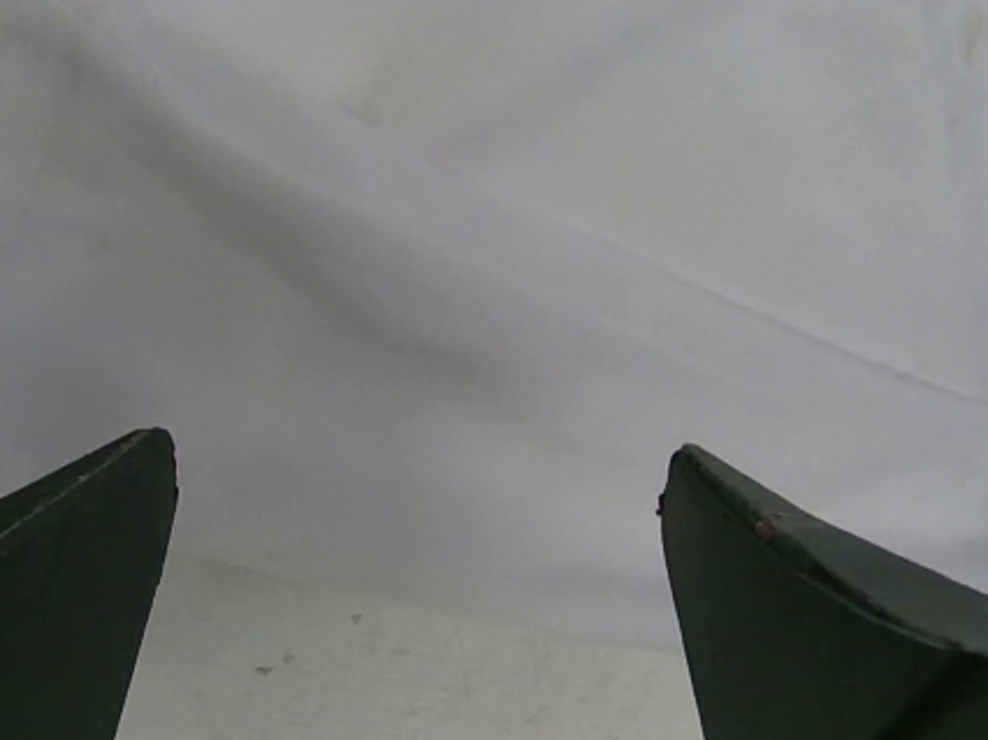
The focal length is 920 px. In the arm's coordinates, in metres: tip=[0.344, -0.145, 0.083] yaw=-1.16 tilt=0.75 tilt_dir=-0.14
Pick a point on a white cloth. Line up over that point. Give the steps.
White cloth: pixel (453, 151)
Where the gripper would land: (299, 357)
Offset right in the image ≈ 0.037 m
Offset up in the image ≈ 0.045 m
Image right, in the arm's axes = (cos(yaw), sin(yaw)) = (cos(-1.16), sin(-1.16)) = (0.399, -0.917)
Image up, in the arm's axes = (-sin(yaw), cos(yaw)) = (0.917, 0.399)
Move = offset right × image right + offset up × image up = 0.037 × (0.399, -0.917) + 0.045 × (0.917, 0.399) = (0.056, -0.016) m
Target = tip + move = (0.344, -0.145) + (0.056, -0.016) = (0.400, -0.161) m
Length of the move = √(0.056² + (-0.016)²) = 0.058 m
Lined up already (within 0.02 m)? 0.058 ≥ 0.02, so no
